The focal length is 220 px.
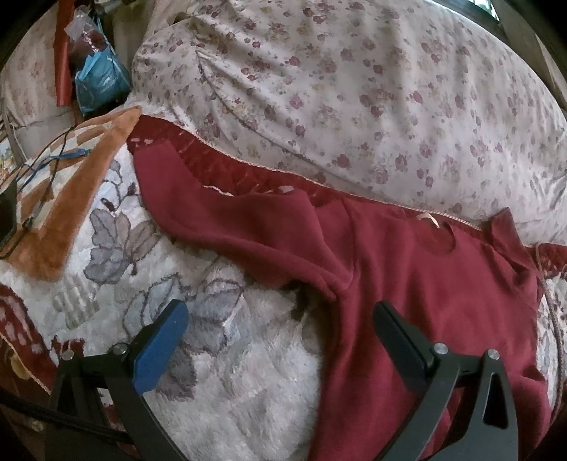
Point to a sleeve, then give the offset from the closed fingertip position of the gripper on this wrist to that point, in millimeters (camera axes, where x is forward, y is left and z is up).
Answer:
(230, 227), offset (103, 54, 46)

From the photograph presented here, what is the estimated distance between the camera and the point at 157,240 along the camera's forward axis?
25.9 centimetres

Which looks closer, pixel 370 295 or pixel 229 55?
pixel 370 295

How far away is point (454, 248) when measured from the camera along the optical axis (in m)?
0.260

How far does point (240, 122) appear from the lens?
377mm

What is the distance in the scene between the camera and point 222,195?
1.042ft

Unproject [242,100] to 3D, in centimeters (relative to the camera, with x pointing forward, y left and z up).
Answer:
(36.5, 7.4, 27.0)

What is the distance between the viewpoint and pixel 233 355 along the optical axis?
155 mm

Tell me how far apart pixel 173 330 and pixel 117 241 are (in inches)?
9.42

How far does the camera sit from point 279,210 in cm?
21.8

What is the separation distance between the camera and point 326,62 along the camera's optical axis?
319 millimetres

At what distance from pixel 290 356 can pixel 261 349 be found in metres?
0.024

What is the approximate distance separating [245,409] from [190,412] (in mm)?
43

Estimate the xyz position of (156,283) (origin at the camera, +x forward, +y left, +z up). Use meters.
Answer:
(0.205, 0.134, -0.049)

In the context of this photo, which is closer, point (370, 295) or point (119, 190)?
point (370, 295)

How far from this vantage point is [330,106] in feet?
1.120

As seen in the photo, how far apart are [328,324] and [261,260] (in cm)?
8.0

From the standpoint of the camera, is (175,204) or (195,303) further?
(175,204)
